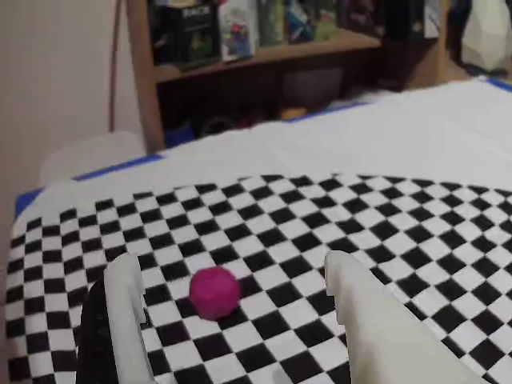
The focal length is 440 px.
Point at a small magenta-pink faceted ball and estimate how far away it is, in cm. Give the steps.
Position in the image: (214, 286)
Edges: (206, 269), (222, 316)
Size in pixels = √((222 − 206)² + (316 − 269)²) = 50 px
Actual size ≈ 3.1 cm
Depth = focal length × actual size / size in pixels = 440 × 3.1 / 50 = 27.3 cm
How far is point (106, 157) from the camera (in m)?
0.892
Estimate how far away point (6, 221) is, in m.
1.071
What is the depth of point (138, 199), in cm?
39.9
